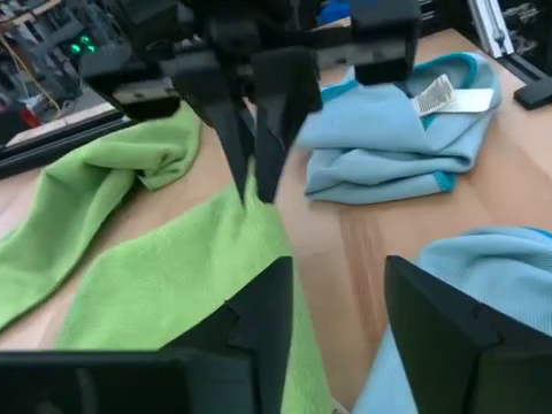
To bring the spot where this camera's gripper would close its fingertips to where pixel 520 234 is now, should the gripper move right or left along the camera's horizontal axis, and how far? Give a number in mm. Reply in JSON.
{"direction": "right", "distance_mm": 108}

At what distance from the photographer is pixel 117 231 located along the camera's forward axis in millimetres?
362

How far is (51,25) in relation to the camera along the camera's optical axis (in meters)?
3.534

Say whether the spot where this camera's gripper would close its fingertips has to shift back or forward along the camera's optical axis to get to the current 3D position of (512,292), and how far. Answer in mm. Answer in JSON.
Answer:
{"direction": "forward", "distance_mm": 53}

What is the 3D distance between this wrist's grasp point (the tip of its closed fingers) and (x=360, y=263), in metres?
0.130

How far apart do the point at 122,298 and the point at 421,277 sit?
251mm

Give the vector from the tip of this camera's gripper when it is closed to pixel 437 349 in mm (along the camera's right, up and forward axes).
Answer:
(12, -8, -39)

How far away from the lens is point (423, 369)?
76 mm

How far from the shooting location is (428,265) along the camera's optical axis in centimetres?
19.3

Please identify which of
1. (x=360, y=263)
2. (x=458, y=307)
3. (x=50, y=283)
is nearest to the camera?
(x=458, y=307)

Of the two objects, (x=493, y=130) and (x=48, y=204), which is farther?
(x=48, y=204)

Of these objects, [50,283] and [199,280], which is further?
[50,283]

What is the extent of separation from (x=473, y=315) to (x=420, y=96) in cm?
26.9

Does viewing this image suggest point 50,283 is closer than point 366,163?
No

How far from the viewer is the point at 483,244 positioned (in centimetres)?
18.5

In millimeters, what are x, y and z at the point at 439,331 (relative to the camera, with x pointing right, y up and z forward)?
(31, -24, 68)

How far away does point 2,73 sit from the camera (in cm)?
349.2

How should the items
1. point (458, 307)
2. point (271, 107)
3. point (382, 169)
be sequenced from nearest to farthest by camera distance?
point (458, 307) → point (271, 107) → point (382, 169)

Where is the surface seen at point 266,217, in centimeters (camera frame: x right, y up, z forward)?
(-0.5, -0.6, 19.4)

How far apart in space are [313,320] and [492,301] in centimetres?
9.7

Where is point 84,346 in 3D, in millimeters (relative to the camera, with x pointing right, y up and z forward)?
(-130, -96, 264)

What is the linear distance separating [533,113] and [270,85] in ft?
0.732

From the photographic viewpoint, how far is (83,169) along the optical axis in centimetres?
36.5

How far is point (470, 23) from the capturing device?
0.403 metres

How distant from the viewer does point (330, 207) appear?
282mm

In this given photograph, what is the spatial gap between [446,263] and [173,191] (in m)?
0.276

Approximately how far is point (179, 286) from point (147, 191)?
162 millimetres
